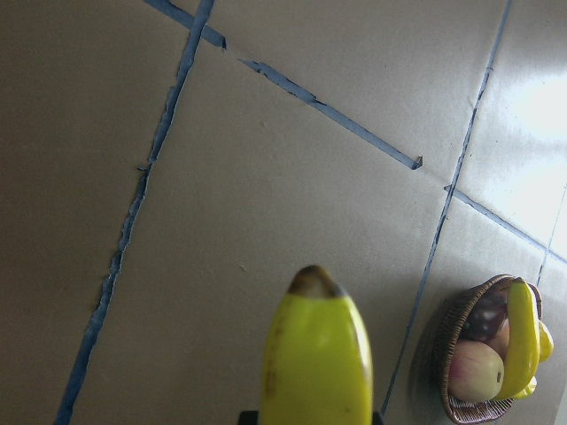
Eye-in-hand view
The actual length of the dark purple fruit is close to 80 millimetres.
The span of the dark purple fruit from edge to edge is 46 millimetres.
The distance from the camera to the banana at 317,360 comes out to 128 millimetres.
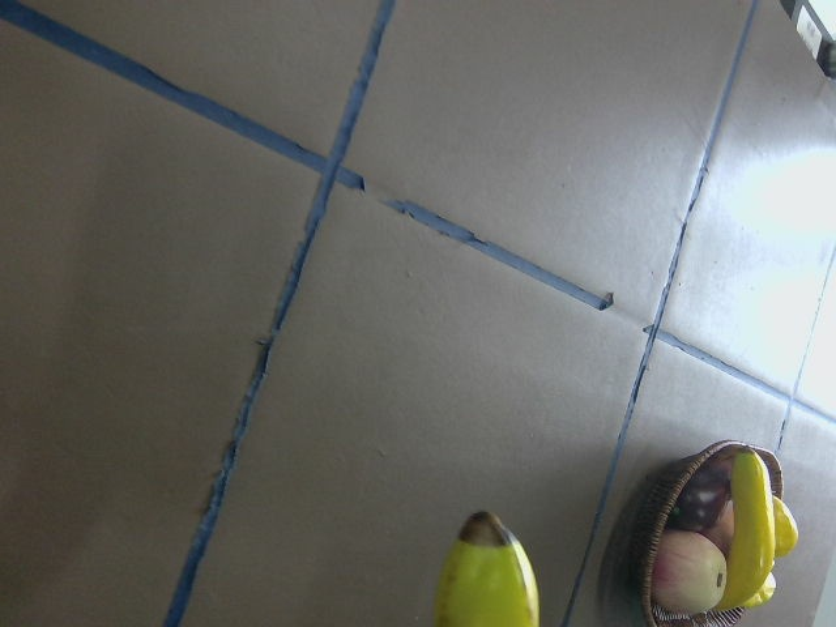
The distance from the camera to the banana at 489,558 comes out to 178 millimetres.
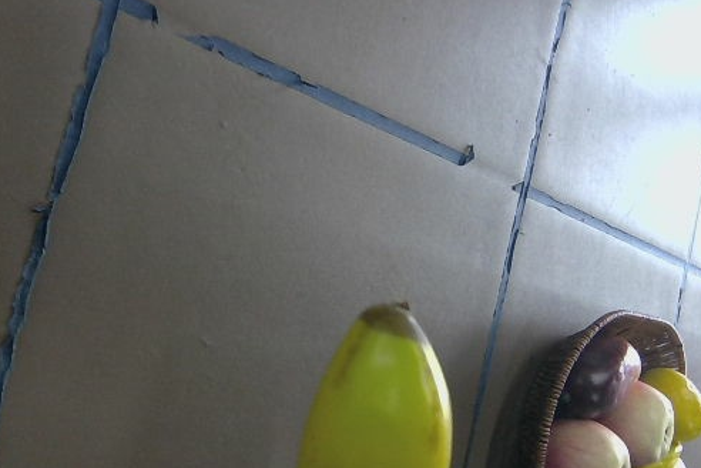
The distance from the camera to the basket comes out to 693 millimetres.
